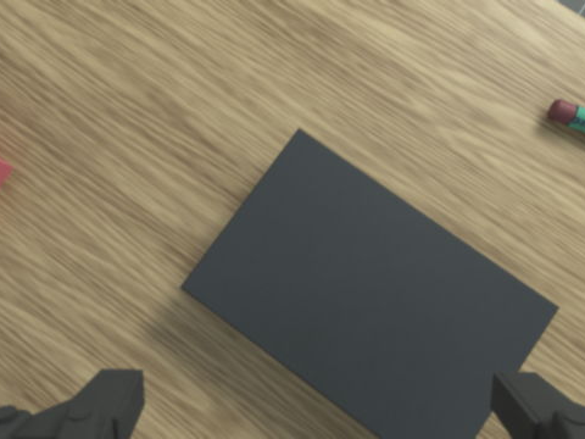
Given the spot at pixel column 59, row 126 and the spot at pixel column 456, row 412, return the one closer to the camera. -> spot at pixel column 456, row 412
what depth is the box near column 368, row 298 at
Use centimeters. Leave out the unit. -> 21.9
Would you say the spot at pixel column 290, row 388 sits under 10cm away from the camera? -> no
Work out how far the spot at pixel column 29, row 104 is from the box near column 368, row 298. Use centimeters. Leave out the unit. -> 18.8
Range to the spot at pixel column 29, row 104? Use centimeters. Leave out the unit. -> 25.4
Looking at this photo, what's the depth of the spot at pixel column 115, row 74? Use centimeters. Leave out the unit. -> 25.7
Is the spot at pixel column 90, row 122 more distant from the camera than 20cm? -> yes
